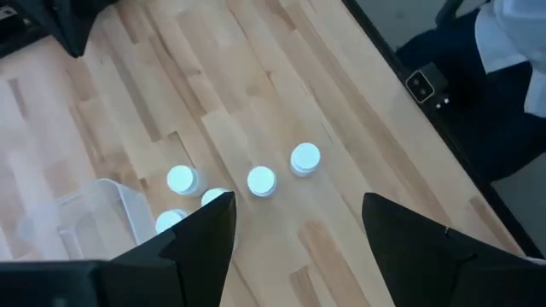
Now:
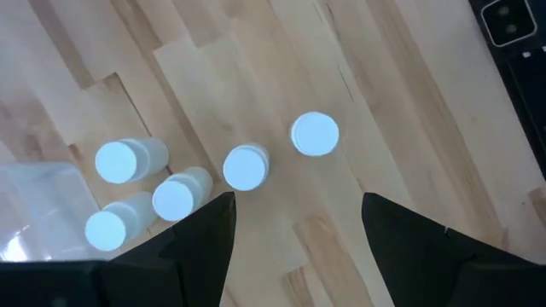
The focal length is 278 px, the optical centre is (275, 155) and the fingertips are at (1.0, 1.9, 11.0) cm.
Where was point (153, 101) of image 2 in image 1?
[199, 148]
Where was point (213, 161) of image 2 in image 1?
[237, 185]
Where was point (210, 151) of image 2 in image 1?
[235, 178]
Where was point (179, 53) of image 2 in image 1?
[217, 118]
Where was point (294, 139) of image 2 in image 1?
[293, 162]
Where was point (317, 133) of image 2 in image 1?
[307, 154]
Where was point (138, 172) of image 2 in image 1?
[192, 186]
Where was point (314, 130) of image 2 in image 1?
[304, 152]
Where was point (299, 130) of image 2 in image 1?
[295, 153]
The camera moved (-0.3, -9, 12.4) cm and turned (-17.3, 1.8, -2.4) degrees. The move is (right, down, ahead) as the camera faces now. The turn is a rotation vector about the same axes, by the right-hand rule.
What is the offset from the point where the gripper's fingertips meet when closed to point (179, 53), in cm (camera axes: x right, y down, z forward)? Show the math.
In image 1: (217, 118)
Lens distortion: small, but the point shifts too little to triangulate reliably
Estimated depth ~ 28.9 cm
Right of the camera ~ -10.1 cm
Down from the camera ~ -10.7 cm
Offset = (right, down, depth) - fingertips = (-10.1, -10.7, 28.9) - (1.0, 1.9, 11.0) = (-11.1, -12.6, 17.9) cm
If I closed now, would that point be between the fingertips? no
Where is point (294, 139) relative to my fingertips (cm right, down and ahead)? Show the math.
In image 1: (293, 162)
Lens distortion: small
Corrected for the turn = (293, 162) rotated by (17.3, -1.8, 2.4) degrees = (286, 77)
Disparity in y = 77 - 139 = -62 px
Pixels from centre = 77 - 155 = -78 px
Depth = (focal length * move down - pixels from centre * move ahead) / disparity = (278 * (-9) - (-78) * 12.4) / (-62) = (-2502 - (-967.2)) / (-62) = -1534.8 / (-62) = 24.8 cm
Right of the camera = (x - centre x) * depth / focal length = (294 - 275) * 24.8 / 278 = 1.7 cm
Down from the camera = (y - centre y) * depth / focal length = (139 - 155) * 24.8 / 278 = -1.4 cm
Offset = (right, down, depth) - fingertips = (1.7, -1.4, 24.8) - (1.0, 1.9, 11.0) = (0.7, -3.3, 13.8) cm
If I closed now, would that point be between the fingertips? no
